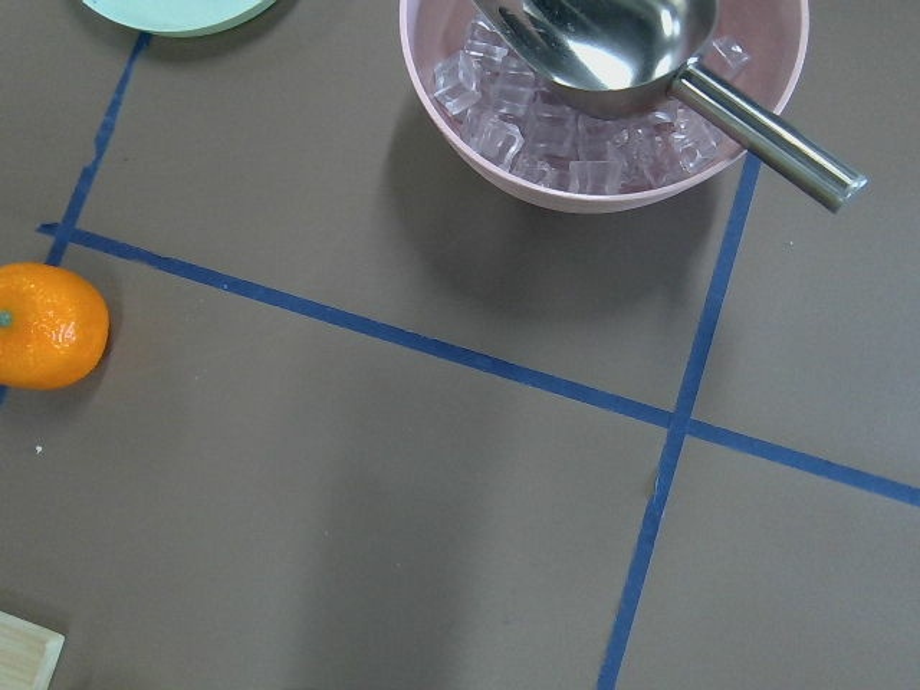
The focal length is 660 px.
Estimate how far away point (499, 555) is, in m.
0.383
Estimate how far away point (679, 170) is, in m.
0.352
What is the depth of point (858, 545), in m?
0.374
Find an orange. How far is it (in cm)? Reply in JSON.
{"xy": [52, 312], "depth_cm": 36.8}
